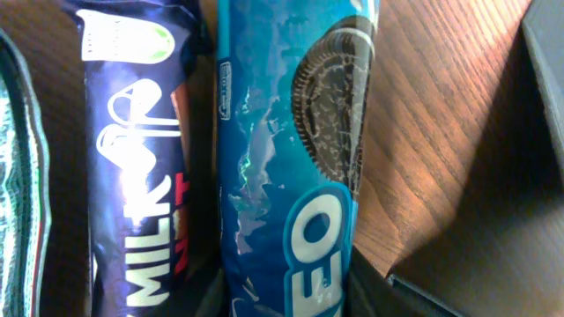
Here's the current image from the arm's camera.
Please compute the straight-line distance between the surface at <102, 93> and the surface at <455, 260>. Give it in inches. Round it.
roughly 8 in
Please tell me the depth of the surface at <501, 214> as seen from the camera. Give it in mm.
Maybe 188 mm.
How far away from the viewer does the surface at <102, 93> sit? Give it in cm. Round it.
The surface at <102, 93> sits about 6 cm away.
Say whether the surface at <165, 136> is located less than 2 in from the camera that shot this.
No.
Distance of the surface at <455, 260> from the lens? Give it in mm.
That's 170 mm.
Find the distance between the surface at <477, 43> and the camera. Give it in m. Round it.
Maybe 0.15 m.
